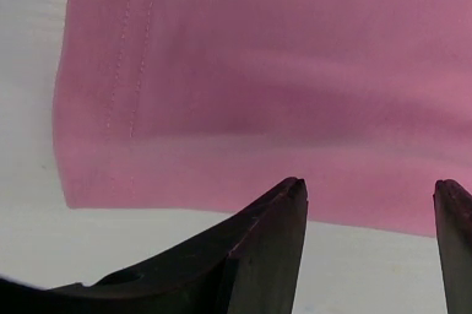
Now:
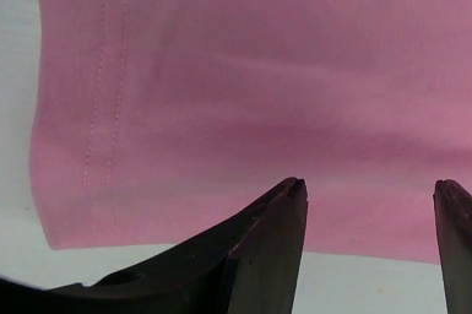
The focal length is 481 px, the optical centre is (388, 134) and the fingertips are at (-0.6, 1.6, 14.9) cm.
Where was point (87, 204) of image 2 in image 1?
[107, 162]
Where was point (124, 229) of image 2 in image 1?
[141, 191]
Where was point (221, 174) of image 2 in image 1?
[241, 135]
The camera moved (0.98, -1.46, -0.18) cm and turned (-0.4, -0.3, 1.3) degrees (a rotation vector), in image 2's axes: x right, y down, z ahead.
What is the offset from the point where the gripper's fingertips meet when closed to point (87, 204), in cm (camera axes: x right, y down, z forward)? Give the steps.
Same point in image 1: (107, 162)
Lens distortion: small
With the camera's turn undone = (107, 162) rotated by (0.4, 0.3, -1.3) degrees = (111, 165)
Parallax in y = 165 - 204 = -39 px
Pixels from centre = 165 - 134 = 31 px
Depth = (focal length * move down - pixels from centre * move ahead) / parallax = (481 * (-1.46) - 31 * (-0.18)) / (-39) = (-702.26 - (-5.58)) / (-39) = -696.68 / (-39) = 17.9 cm
Right of the camera ≈ -11.4 cm
Down from the camera ≈ 2.6 cm
Offset = (right, down, depth) - fingertips = (-11.4, 2.6, 17.9) - (-0.6, 1.6, 14.9) = (-10.8, 1.0, 3.0) cm
Between the fingers? no
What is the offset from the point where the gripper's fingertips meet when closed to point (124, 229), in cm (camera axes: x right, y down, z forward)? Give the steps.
Same point in image 1: (141, 191)
Lens distortion: small
With the camera's turn undone = (141, 191) rotated by (0.4, 0.3, -1.3) degrees = (146, 193)
Parallax in y = 193 - 229 = -36 px
Pixels from centre = 193 - 134 = 59 px
Depth = (focal length * move down - pixels from centre * move ahead) / parallax = (481 * (-1.46) - 59 * (-0.18)) / (-36) = (-702.26 - (-10.62)) / (-36) = -691.64 / (-36) = 19.2 cm
Right of the camera = (x - centre x) * depth / focal length = (124 - 388) * 19.2 / 481 = -10.5 cm
Down from the camera = (y - centre y) * depth / focal length = (229 - 134) * 19.2 / 481 = 3.8 cm
Offset = (right, down, depth) - fingertips = (-10.5, 3.8, 19.2) - (-0.6, 1.6, 14.9) = (-9.9, 2.2, 4.3) cm
Between the fingers? no
